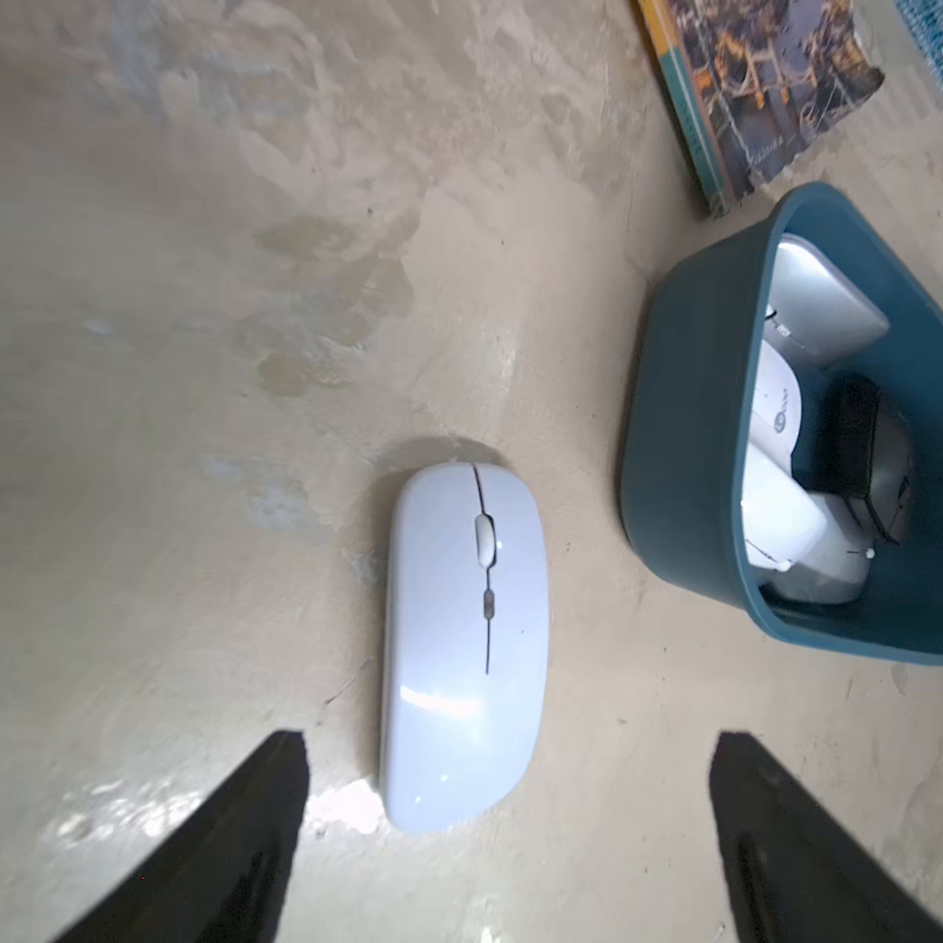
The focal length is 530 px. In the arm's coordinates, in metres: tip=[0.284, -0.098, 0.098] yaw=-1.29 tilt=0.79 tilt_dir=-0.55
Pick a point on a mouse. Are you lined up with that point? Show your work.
Mouse: at (470, 591)
Where the gripper would land if lowered straight down: (354, 641)
Offset right in the picture ≈ 0.026 m
Offset up in the picture ≈ 0.014 m
Picture right, in the arm's axes = (cos(yaw), sin(yaw)) = (cos(-1.29), sin(-1.29)) = (0.277, -0.961)
Picture up, in the arm's axes = (-sin(yaw), cos(yaw)) = (0.961, 0.277)
Move = offset right × picture right + offset up × picture up = 0.026 × (0.277, -0.961) + 0.014 × (0.961, 0.277) = (0.021, -0.021) m
Goal = tip + move = (0.284, -0.098) + (0.021, -0.021) = (0.305, -0.119) m
Distance to move = √(0.021² + (-0.021)²) = 0.030 m
Lined up (within 0.02 m)? 0.030 ≥ 0.02, so no
